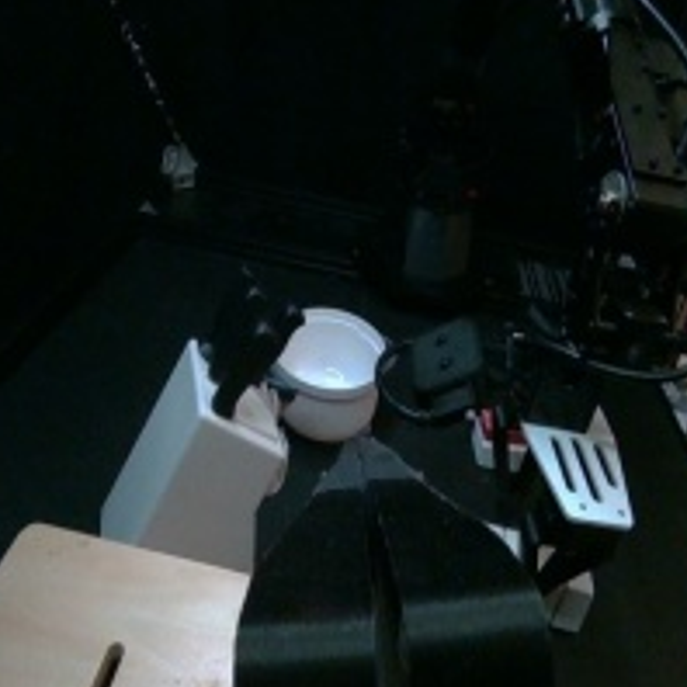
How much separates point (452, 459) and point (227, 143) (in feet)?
1.849

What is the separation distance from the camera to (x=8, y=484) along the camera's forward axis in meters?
0.441

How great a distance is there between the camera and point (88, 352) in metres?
0.564

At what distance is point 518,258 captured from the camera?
0.831m

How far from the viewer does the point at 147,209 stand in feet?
2.553

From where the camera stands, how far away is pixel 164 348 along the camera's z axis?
0.583 m

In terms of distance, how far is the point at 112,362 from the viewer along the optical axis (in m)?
0.557

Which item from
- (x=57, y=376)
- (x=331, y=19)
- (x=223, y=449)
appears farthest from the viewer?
(x=331, y=19)

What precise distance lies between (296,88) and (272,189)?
121 mm

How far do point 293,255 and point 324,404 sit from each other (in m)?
0.297

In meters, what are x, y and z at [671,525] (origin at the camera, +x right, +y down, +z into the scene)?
(0.306, 0.127, 0.491)

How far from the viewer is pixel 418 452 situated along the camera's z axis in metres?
0.516

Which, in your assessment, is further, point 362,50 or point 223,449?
point 362,50

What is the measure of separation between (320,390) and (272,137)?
0.478 metres

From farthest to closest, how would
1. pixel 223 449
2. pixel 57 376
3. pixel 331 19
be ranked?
pixel 331 19 > pixel 57 376 > pixel 223 449

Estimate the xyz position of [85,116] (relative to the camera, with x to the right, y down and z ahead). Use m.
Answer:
(-0.325, -0.214, 0.698)

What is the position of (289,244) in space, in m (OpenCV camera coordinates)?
(-0.074, -0.102, 0.764)

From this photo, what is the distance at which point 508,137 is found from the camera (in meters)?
0.830

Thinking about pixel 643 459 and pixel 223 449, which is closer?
pixel 223 449

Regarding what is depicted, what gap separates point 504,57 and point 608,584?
0.574 m

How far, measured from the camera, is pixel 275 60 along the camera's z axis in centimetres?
81.8

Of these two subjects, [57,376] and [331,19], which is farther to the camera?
[331,19]

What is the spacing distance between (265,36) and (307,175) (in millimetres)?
161
